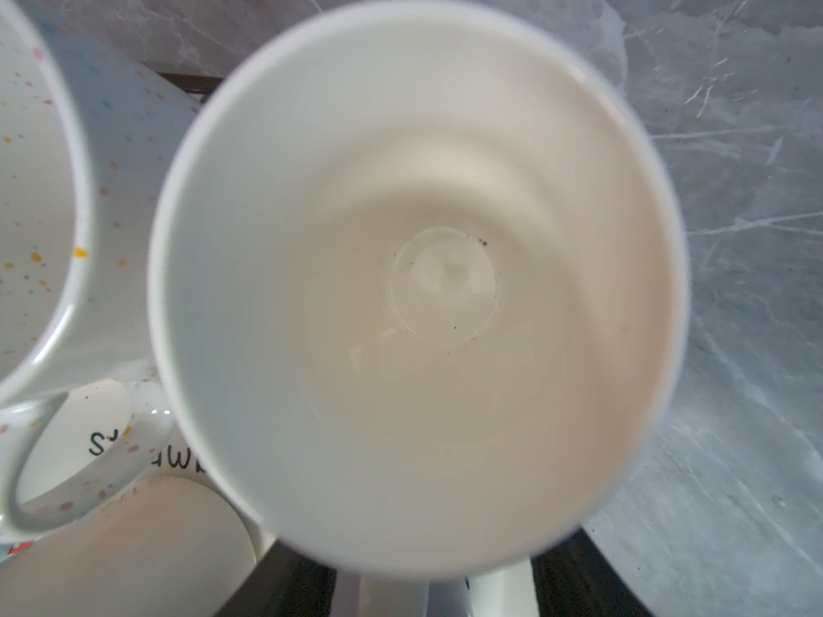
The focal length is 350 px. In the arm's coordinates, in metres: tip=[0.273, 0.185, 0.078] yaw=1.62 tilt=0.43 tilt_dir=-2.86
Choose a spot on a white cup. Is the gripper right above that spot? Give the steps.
White cup: at (71, 125)
Where the gripper would land: (450, 407)
Error right in the picture ≈ -0.062 m
Error up in the picture ≈ 0.081 m
Picture right, in the arm's axes = (cos(yaw), sin(yaw)) = (cos(1.62), sin(1.62)) = (-0.049, 0.999)
Picture up, in the arm's axes = (-sin(yaw), cos(yaw)) = (-0.999, -0.049)
Move = error right * picture right + error up * picture up = -0.062 * (-0.049, 0.999) + 0.081 * (-0.999, -0.049) = (-0.078, -0.066) m
New position = tip + move = (0.273, 0.185) + (-0.078, -0.066) = (0.195, 0.119) m
Length of the move = sqrt((-0.078)^2 + (-0.066)^2) = 0.102 m
Lined up (within 0.02 m)? 0.102 >= 0.02, so no
